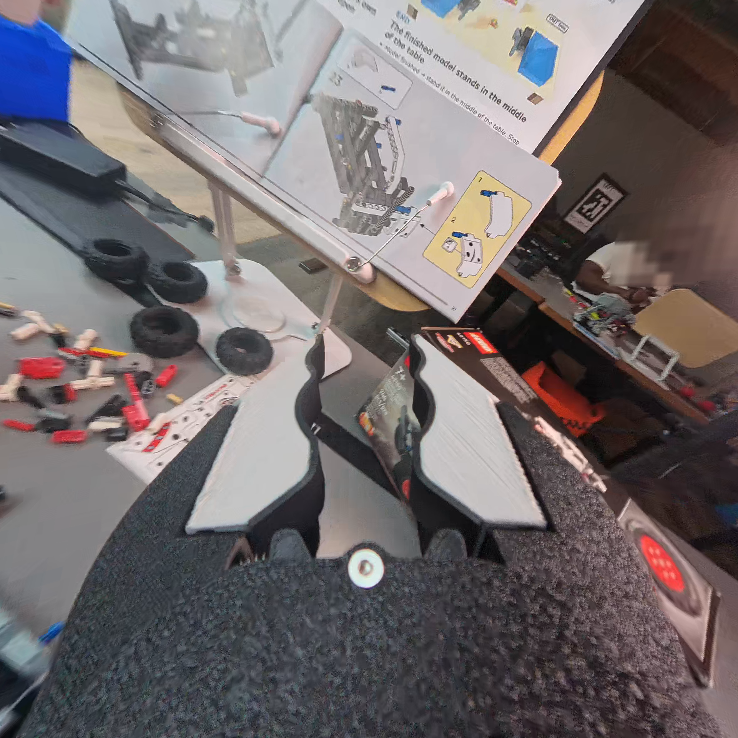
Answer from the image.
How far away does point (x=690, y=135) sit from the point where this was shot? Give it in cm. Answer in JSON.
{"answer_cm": 244.1}
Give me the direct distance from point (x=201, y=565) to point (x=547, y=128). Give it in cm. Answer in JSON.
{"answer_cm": 30.9}
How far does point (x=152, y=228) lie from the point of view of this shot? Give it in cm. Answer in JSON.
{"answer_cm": 41.2}
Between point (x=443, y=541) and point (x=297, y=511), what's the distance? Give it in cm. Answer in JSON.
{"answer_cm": 3.2}
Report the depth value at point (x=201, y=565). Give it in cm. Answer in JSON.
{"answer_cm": 5.5}
